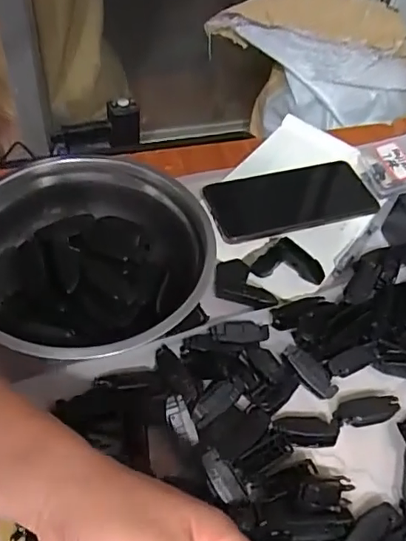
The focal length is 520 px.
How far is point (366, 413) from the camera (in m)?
0.395
